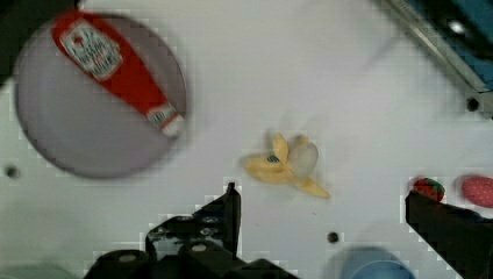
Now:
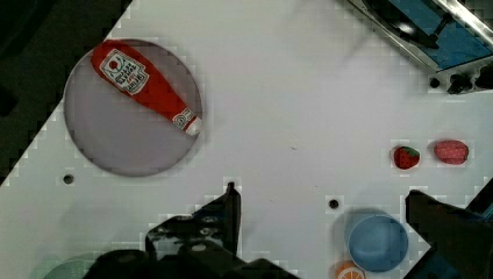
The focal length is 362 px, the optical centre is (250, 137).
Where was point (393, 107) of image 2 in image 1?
[419, 129]
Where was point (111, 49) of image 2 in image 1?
[76, 20]
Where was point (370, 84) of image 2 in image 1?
[394, 98]
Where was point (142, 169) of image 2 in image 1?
[104, 170]
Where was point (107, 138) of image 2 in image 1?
[65, 129]
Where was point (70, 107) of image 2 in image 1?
[22, 87]
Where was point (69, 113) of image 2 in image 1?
[20, 95]
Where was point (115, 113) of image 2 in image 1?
[78, 99]
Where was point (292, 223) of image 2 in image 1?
[280, 257]
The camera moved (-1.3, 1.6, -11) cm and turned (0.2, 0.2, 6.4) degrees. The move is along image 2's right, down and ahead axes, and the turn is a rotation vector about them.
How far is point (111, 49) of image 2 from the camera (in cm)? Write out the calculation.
Same point in image 1: (76, 20)
Lens distortion: small
Without the rotation = (76, 20) rotated by (-0.2, -0.2, -6.4) degrees = (63, 41)
Parallax in x = 63 - 111 = -48 px
Pixels from centre = 63 - 250 = -187 px
Depth = (focal length × move right - pixels from centre × move ahead) / parallax = (362 × (-1.3) - (-187) × (-11)) / (-48) = (-470.6 - 2057) / (-48) = -2527.6 / (-48) = 52.7 cm
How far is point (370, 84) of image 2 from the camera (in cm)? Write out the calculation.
Same point in image 1: (394, 98)
Lens distortion: small
Without the rotation = (394, 98) rotated by (-0.2, -0.2, -6.4) degrees = (387, 84)
Parallax in x = 387 - 370 = 17 px
Pixels from centre = 387 - 250 = 137 px
Depth = (focal length × move right - pixels from centre × move ahead) / parallax = (362 × (-1.3) - 137 × (-11)) / 17 = (-470.6 - (-1507)) / 17 = 1036.4 / 17 = 61.0 cm
